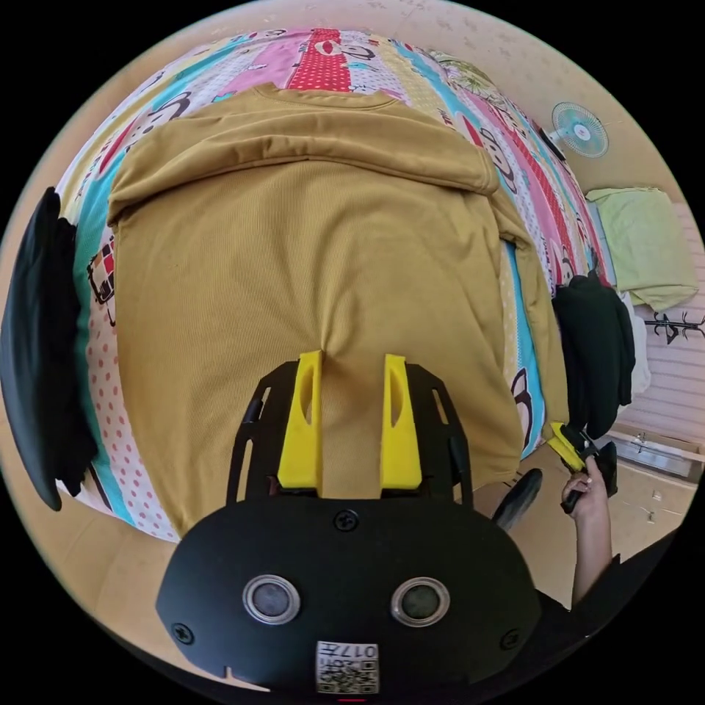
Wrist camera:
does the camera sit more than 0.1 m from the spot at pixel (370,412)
Yes.
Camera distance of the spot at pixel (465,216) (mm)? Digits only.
171
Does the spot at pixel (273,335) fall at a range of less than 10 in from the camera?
Yes.
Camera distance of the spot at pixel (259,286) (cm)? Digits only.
13.8
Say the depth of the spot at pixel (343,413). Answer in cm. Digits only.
15.7
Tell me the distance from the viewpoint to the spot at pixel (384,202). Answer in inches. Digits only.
6.0
